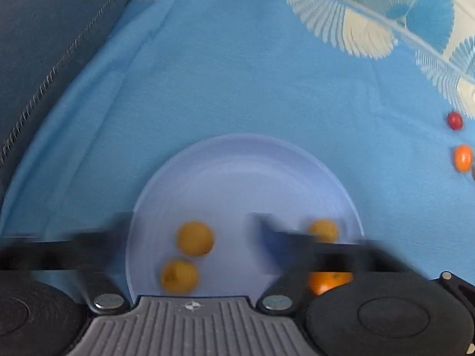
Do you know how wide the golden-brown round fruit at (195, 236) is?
approx. 2.8 cm
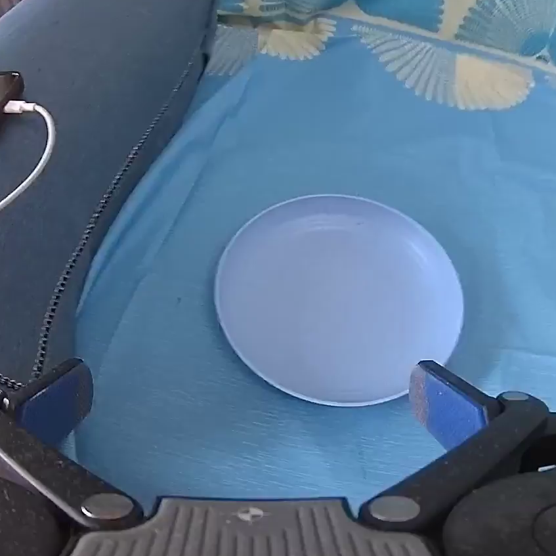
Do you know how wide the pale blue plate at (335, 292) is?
approx. 19.8 cm
